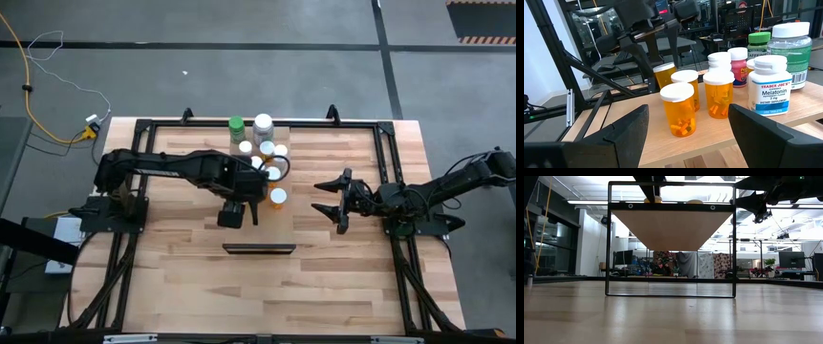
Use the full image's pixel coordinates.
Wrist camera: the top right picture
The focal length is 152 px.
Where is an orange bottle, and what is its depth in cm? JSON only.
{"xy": [678, 109], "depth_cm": 19.2}
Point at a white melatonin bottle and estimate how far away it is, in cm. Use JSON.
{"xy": [771, 86], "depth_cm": 20.2}
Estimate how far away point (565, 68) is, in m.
0.58
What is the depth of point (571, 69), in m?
0.60
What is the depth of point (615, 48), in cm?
27.5
